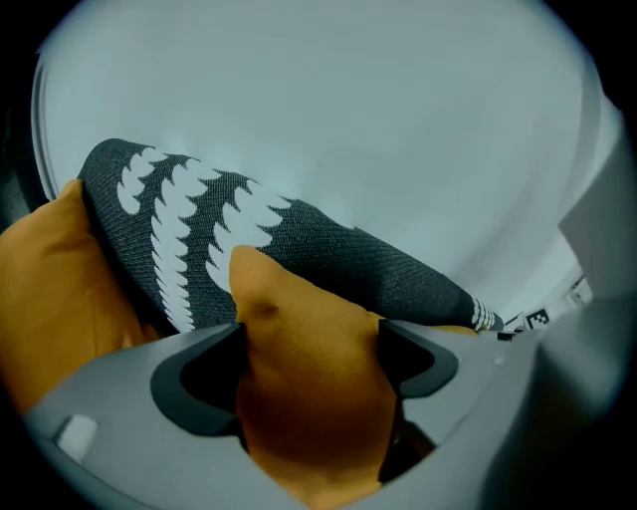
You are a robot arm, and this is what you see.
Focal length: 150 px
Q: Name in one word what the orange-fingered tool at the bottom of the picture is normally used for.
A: gripping
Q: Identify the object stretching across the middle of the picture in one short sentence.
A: It is a dark grey knitted fabric tube, like a sock or sleeve, with white jagged stripes.
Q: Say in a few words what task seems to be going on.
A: handling a knitted fabric item
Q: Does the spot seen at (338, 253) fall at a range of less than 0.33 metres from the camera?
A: Yes.
